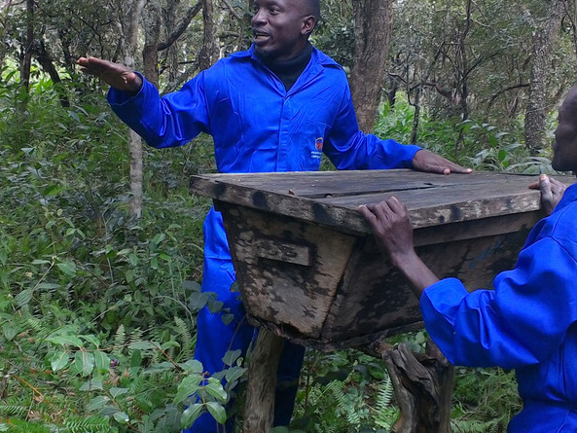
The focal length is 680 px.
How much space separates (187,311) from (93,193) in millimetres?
1716

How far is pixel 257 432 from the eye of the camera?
7.45 ft

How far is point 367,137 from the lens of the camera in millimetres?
2850

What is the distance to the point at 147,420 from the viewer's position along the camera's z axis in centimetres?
236

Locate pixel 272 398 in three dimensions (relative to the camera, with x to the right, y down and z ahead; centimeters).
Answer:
(-5, 61, 228)

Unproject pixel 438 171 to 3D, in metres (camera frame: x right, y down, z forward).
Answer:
(0.57, -0.17, 2.57)

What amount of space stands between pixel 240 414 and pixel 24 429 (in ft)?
3.23

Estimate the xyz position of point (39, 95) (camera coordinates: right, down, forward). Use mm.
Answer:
(-2590, -1256, 7077)

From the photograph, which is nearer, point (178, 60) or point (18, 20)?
point (18, 20)

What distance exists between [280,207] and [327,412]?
1364mm

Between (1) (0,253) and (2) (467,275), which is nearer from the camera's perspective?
(2) (467,275)

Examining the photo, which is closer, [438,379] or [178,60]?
[438,379]

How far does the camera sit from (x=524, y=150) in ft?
17.1

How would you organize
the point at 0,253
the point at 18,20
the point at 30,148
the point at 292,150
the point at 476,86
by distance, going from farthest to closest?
the point at 476,86 > the point at 18,20 > the point at 30,148 > the point at 0,253 > the point at 292,150

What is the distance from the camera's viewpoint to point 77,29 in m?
7.49

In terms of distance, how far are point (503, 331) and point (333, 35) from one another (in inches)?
237

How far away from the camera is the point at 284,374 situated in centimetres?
255

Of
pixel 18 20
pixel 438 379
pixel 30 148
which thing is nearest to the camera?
pixel 438 379

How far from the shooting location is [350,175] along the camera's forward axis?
7.56ft

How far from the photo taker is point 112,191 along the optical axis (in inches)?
189

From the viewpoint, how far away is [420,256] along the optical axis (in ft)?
5.79

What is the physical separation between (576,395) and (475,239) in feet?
1.79

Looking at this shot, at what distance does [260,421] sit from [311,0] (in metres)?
1.56
